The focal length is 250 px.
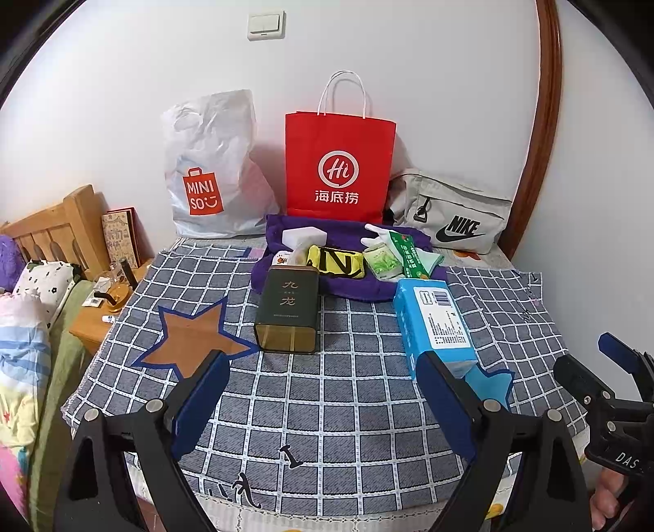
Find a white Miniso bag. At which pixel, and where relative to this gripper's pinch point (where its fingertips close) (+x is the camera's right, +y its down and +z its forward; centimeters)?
[213, 172], offset (-20.8, -24.6, 27.9)

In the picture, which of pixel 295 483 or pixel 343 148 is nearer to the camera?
pixel 295 483

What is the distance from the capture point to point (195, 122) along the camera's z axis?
13.55 inches

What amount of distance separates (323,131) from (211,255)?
348 mm

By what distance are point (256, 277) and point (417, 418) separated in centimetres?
32.7

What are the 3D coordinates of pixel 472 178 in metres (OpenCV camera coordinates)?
(0.441, -0.313, 0.600)

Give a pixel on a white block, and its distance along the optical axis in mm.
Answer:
(304,236), 486 mm

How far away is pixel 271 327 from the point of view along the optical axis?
0.30 meters

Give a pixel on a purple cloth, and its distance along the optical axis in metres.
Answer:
(355, 286), 0.409 metres

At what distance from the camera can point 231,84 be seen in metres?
0.44

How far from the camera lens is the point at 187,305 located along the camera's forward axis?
15.25 inches

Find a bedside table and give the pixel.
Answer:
(101, 311)

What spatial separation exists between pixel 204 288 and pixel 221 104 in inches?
13.34

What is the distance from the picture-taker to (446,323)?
0.32 metres

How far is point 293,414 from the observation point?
10.71 inches

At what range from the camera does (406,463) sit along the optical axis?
0.750ft

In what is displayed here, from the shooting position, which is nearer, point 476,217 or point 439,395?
point 439,395

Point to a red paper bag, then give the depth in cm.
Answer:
[339,163], 48.6 cm

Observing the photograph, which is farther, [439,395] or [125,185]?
[125,185]

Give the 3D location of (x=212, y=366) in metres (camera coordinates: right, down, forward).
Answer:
(-0.045, 0.034, 0.092)

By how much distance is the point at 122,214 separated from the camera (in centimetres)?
62.2

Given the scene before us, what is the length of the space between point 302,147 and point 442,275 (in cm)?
38.1

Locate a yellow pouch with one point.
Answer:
(335, 262)
